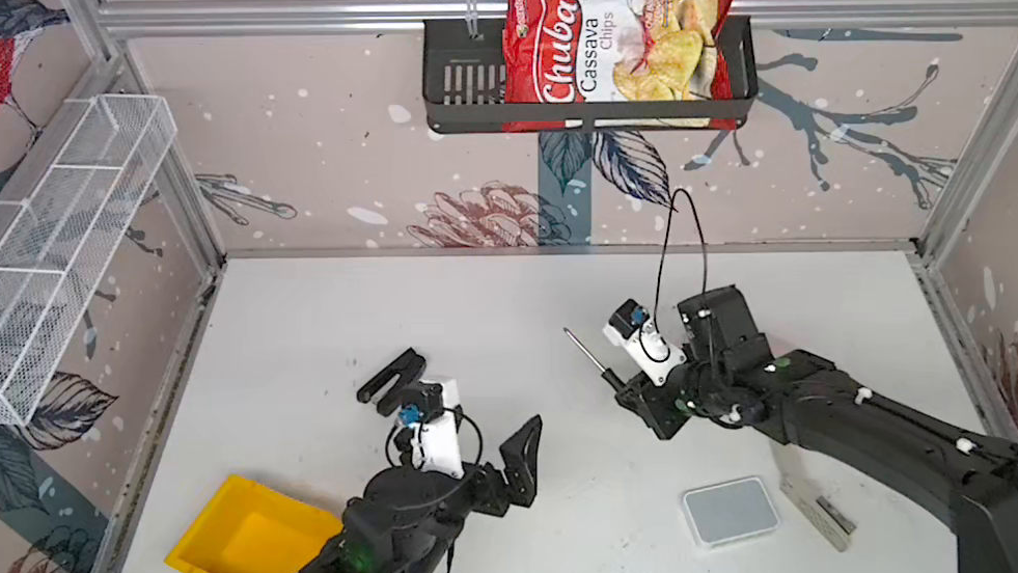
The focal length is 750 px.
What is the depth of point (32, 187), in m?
0.801
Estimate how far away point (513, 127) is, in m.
0.929
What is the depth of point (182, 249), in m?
1.204
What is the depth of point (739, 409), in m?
0.682
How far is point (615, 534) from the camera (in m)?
0.921
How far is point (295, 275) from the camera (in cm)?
122.9
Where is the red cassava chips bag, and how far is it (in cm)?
(569, 38), 89.0 cm
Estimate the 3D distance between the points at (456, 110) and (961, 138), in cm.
75.2
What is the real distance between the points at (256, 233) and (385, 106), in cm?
34.0
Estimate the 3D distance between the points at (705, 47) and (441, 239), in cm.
54.9
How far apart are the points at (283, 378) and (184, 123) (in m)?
0.386
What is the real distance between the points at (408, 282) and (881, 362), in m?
0.736
